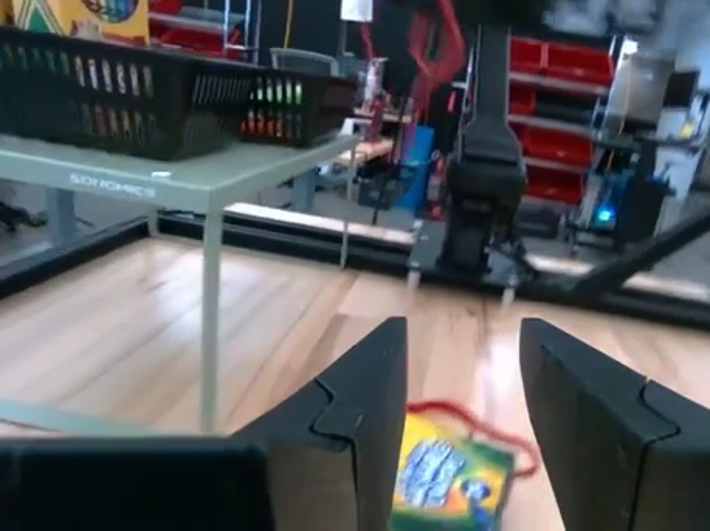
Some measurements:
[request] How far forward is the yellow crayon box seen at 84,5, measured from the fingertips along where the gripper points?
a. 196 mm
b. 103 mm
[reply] a.
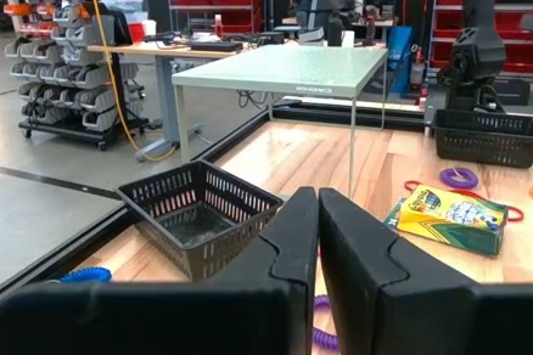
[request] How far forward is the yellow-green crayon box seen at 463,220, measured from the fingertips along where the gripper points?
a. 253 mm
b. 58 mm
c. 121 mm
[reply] a.
